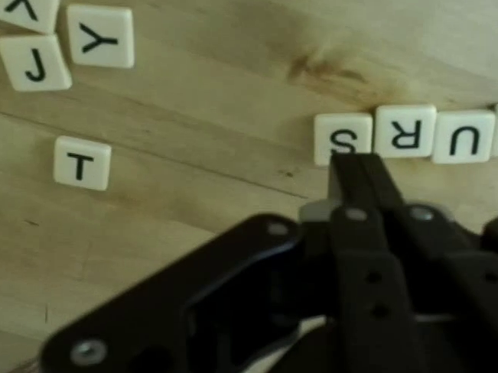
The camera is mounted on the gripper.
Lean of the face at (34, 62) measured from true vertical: 89°
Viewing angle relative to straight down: 39°
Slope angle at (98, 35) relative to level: 2°
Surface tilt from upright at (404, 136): 87°
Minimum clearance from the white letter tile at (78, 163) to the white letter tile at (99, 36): 0.030 m
